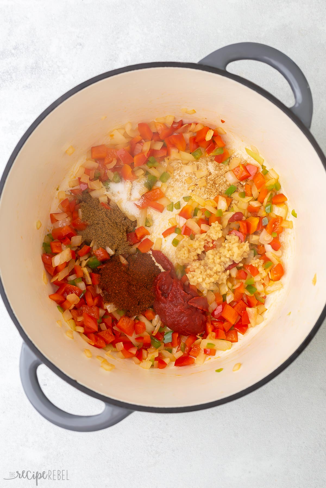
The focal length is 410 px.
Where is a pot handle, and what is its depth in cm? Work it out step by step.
Position in the image: (56, 412)
Opposite edges: (20, 374), (105, 428)
Apparent size = √((105 - 20)² + (428 - 374)²) = 101 px
Actual size ≈ 7.3 cm
Depth = focal length × actual size / apparent size = 410 × 7.3 / 101 = 29.6 cm
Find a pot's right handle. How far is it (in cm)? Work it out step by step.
Position in the image: (273, 62)
Opposite edges: (224, 46), (311, 97)
Apparent size = √((311 - 224)² + (97 - 46)²) = 101 px
Actual size ≈ 7.1 cm
Depth = focal length × actual size / apparent size = 410 × 7.1 / 101 = 28.8 cm
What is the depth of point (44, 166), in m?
0.340
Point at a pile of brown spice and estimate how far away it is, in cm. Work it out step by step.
Position in the image: (129, 282)
Opposite edges: (119, 309), (140, 253)
Apparent size = √((140 - 119)² + (309 - 253)²) = 60 px
Actual size ≈ 5.2 cm
Depth = focal length × actual size / apparent size = 410 × 5.2 / 60 = 35.5 cm
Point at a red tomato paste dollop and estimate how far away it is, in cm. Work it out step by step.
Position in the image: (177, 301)
Opposite edges: (152, 251), (196, 334)
Apparent size = √((196 - 152)² + (334 - 251)²) = 94 px
Actual size ≈ 8.0 cm
Depth = focal length × actual size / apparent size = 410 × 8.0 / 94 = 34.9 cm
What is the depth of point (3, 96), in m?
0.380
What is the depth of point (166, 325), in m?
0.358
